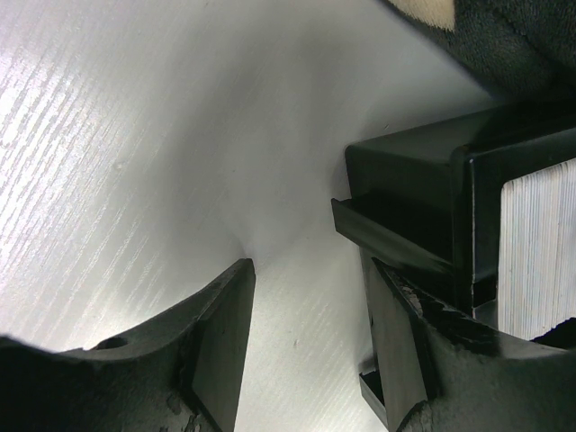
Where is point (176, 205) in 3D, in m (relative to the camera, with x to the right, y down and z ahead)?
(-0.038, -0.004, 0.138)

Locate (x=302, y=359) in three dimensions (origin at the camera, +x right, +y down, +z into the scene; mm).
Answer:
(7, 65, 174)

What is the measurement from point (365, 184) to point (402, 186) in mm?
27

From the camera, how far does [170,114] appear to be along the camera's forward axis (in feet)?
0.426

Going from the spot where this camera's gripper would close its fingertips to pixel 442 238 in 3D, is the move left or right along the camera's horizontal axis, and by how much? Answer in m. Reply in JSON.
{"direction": "right", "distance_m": 0.033}

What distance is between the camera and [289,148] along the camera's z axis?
14.6 cm

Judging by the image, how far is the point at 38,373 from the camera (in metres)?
0.040

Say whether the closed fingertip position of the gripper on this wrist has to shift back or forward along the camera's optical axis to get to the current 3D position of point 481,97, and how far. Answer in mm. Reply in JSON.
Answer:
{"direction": "forward", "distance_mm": 20}

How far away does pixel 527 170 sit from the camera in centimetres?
8.9

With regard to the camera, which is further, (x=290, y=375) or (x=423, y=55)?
(x=290, y=375)

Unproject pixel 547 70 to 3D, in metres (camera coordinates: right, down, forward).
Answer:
(0.096, -0.054, 0.136)

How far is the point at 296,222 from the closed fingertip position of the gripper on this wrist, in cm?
1.8

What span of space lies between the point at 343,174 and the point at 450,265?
71 millimetres

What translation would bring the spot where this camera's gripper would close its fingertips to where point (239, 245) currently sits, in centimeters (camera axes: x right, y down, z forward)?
(-2.7, -0.8, 0.1)

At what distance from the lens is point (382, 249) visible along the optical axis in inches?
4.89

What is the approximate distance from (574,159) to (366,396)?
142 millimetres

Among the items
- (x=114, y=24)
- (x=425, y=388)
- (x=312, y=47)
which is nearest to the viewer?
(x=425, y=388)

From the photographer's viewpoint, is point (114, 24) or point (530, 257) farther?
point (114, 24)

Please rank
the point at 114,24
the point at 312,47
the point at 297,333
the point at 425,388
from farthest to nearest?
the point at 297,333 → the point at 312,47 → the point at 114,24 → the point at 425,388

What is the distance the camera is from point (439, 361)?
0.065 m

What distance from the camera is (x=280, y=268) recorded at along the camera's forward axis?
0.158 metres

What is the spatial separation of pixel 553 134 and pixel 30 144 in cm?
14.3

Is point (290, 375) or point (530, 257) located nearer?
point (530, 257)

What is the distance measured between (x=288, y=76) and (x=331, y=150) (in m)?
0.032

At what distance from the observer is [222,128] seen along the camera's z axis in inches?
5.37

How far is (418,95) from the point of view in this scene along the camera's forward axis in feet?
0.519

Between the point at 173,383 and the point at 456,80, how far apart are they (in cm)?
15.9
